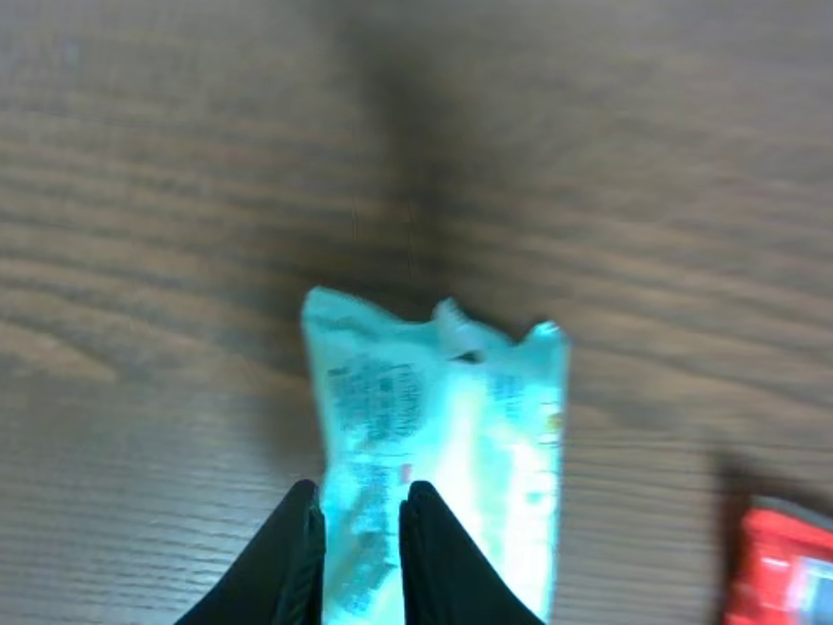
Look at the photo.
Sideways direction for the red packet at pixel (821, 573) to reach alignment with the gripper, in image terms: left.
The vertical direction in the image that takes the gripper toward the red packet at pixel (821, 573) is down.
